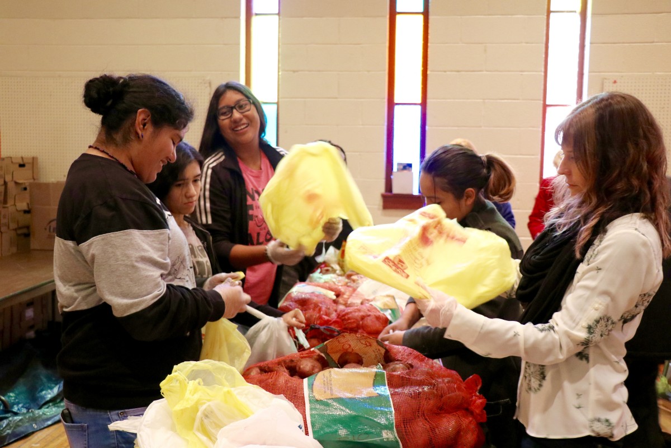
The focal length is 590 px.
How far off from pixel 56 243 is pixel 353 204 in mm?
894

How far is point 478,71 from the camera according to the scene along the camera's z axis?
4312 millimetres

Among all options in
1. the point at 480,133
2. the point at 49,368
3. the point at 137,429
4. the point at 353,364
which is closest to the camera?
the point at 137,429

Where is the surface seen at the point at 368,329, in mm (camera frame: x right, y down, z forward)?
(115, 371, 2080)

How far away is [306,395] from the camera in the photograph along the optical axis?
1.43m

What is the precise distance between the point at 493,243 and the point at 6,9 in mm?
4545

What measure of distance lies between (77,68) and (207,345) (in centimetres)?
369

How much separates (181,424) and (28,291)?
95.5 inches

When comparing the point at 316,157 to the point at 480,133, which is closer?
the point at 316,157

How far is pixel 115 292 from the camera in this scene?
4.07 ft

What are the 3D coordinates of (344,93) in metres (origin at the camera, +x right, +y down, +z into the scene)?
(0.07, -0.98, 4.45)

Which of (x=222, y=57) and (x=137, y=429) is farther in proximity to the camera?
(x=222, y=57)

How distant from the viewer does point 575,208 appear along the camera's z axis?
1387mm

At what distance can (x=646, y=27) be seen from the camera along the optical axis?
4.18m

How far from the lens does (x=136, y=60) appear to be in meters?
4.54

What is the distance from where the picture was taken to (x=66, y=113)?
461 centimetres

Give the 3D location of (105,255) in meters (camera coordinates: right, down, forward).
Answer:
(-0.48, 0.07, 1.22)

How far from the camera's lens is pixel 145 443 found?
1.19 metres

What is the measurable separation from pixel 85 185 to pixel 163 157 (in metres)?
0.20

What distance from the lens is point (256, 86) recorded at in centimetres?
467

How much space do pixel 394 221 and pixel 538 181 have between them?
1.10 metres

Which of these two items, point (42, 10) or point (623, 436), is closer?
point (623, 436)

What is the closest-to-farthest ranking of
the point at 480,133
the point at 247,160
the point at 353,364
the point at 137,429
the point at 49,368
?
the point at 137,429
the point at 353,364
the point at 247,160
the point at 49,368
the point at 480,133
